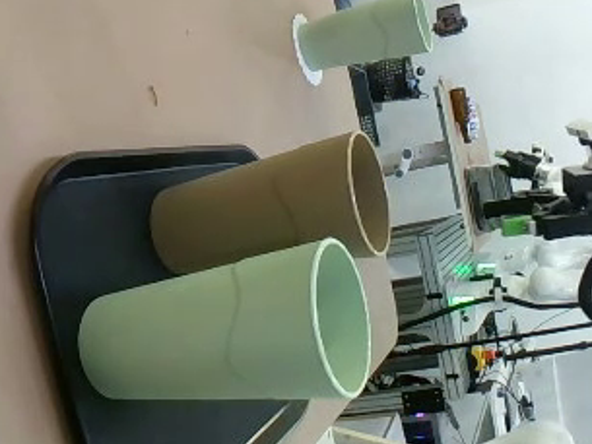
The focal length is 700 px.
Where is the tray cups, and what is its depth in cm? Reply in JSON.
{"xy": [233, 328], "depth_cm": 34.7}
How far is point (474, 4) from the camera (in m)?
3.125
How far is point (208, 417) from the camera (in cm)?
51.6
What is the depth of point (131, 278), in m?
0.450
